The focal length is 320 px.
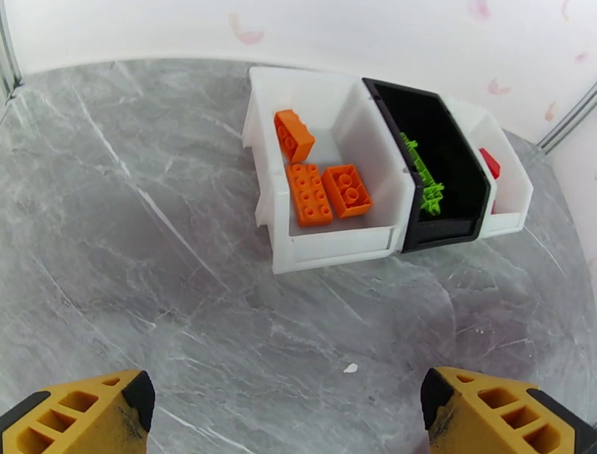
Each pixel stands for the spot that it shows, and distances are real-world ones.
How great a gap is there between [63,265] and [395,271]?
317mm

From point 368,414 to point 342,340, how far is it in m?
0.07

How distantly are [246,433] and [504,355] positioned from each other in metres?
0.31

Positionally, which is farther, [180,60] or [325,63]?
[325,63]

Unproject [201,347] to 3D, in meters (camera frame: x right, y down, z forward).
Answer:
(-0.069, 0.086, 0.227)

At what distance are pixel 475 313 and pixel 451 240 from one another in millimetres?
97

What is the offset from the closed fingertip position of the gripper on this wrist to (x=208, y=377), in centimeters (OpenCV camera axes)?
(-6.6, 6.0, 12.8)

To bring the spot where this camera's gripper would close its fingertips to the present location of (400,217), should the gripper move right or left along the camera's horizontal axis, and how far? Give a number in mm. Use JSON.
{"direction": "right", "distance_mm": 92}

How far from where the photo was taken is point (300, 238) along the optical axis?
235mm

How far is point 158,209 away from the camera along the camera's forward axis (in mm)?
264

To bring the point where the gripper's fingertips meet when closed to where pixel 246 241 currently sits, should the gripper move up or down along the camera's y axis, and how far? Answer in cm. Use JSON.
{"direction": "up", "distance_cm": 4.5}

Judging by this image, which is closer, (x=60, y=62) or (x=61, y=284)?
(x=61, y=284)

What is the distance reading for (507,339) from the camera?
30.1cm

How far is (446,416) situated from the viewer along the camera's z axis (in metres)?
0.07

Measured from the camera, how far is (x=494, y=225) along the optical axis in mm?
316

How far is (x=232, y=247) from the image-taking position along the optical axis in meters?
0.27

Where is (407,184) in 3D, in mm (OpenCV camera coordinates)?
(97, -44, 244)

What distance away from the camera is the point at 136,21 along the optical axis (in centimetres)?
30.6

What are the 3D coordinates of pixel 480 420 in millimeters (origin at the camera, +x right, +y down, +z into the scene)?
(47, 45, 55)

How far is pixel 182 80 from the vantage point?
338mm

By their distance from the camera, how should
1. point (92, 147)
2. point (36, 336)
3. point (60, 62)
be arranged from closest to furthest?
point (36, 336) → point (92, 147) → point (60, 62)

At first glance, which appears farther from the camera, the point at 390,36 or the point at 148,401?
the point at 390,36

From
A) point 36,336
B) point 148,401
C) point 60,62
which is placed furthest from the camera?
point 60,62

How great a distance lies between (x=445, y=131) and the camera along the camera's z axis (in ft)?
1.06

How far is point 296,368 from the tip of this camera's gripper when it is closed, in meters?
0.16

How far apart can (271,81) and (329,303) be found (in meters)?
0.21

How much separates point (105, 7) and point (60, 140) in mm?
203
